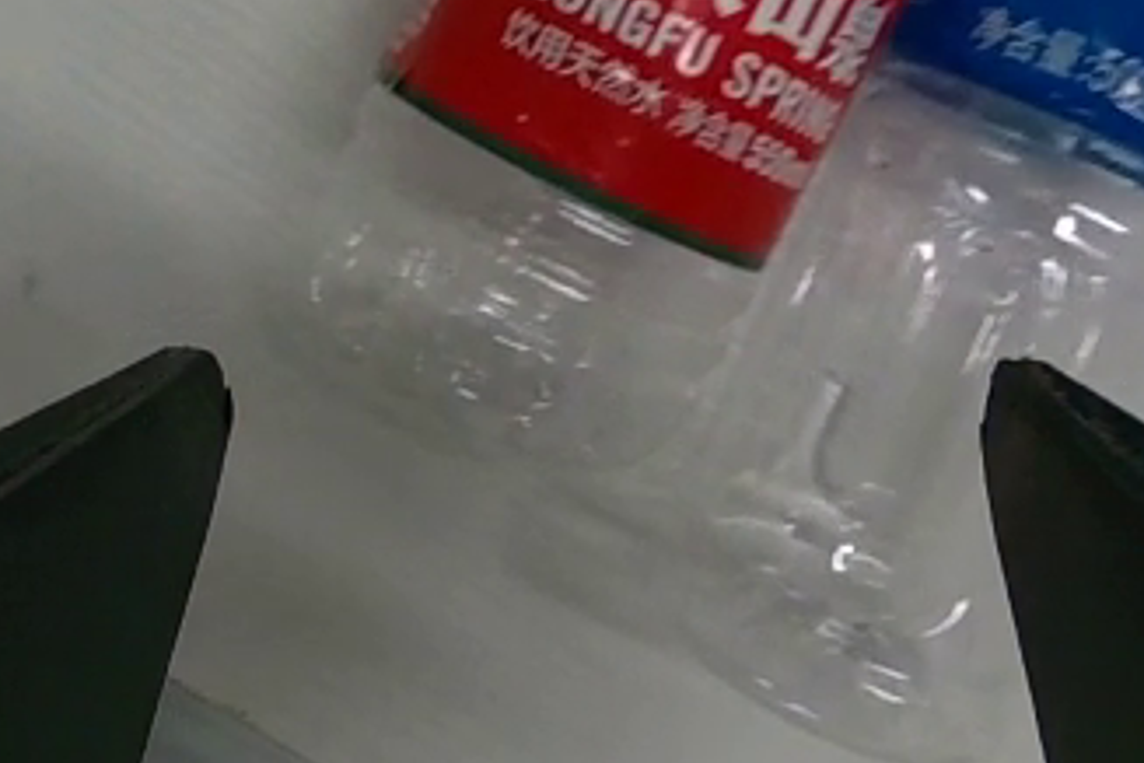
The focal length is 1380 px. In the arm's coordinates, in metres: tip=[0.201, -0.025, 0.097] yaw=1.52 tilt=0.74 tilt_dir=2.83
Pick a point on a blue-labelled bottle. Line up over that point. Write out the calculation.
Blue-labelled bottle: at (1128, 33)
Spot straight below the gripper: (549, 313)
Error right in the picture ≈ 0.077 m
Error up in the picture ≈ 0.036 m
Picture right, in the arm's axes = (cos(yaw), sin(yaw)) = (cos(1.52), sin(1.52)) = (0.051, 0.999)
Picture up, in the arm's axes = (-sin(yaw), cos(yaw)) = (-0.999, 0.051)
Move = error right × picture right + error up × picture up = 0.077 × (0.051, 0.999) + 0.036 × (-0.999, 0.051) = (-0.032, 0.079) m
Target = tip + move = (0.201, -0.025) + (-0.032, 0.079) = (0.169, 0.054) m
Length of the move = √((-0.032)² + 0.079²) = 0.085 m
Already lined up (within 0.02 m)? 0.085 ≥ 0.02, so no
